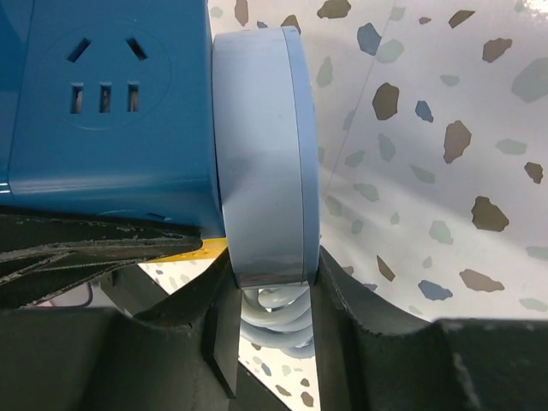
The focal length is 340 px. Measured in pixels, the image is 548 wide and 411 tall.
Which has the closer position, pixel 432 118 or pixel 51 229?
pixel 51 229

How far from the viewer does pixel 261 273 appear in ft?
0.37

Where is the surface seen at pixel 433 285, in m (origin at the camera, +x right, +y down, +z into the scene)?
(0.090, 0.044, 0.198)

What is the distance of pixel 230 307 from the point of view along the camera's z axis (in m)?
0.10

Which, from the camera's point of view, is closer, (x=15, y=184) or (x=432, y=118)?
(x=15, y=184)

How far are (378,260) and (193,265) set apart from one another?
0.21m

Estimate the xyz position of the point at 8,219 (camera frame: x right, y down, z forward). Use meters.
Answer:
(-0.061, 0.002, 0.074)

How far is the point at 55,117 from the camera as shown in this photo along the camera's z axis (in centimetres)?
7.5

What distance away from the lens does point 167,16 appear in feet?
0.28

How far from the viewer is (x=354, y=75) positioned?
18.3cm

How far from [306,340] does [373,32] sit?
163 mm

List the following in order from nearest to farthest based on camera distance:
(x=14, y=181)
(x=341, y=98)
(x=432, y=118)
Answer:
(x=14, y=181) < (x=432, y=118) < (x=341, y=98)

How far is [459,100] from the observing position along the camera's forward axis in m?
0.16

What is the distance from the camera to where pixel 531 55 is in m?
0.14

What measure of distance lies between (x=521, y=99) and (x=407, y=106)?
0.159ft

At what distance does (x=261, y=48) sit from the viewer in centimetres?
9.9

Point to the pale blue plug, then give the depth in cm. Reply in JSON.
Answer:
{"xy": [266, 155], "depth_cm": 9.1}

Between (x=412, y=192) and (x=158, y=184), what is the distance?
0.491 ft
